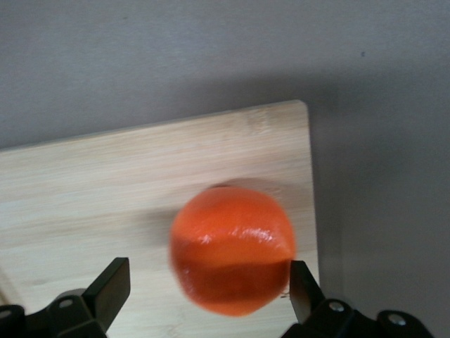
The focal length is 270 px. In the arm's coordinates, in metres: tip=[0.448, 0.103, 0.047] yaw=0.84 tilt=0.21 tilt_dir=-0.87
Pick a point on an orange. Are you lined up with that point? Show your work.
Orange: at (233, 243)
Spot straight below the gripper: (210, 275)
Offset right in the picture ≈ 0.015 m
Offset up in the picture ≈ 0.031 m
Picture right, in the arm's axes = (cos(yaw), sin(yaw)) = (cos(0.84), sin(0.84)) = (0.667, 0.745)
Picture up, in the arm's axes = (-sin(yaw), cos(yaw)) = (-0.745, 0.667)
Move = offset right * picture right + offset up * picture up = 0.015 * (0.667, 0.745) + 0.031 * (-0.745, 0.667) = (-0.013, 0.032) m
Target = tip + move = (0.448, 0.103) + (-0.013, 0.032) = (0.435, 0.135) m
Distance to move = sqrt((-0.013)^2 + 0.032^2) = 0.035 m
Lined up (within 0.02 m)? 0.035 >= 0.02, so no
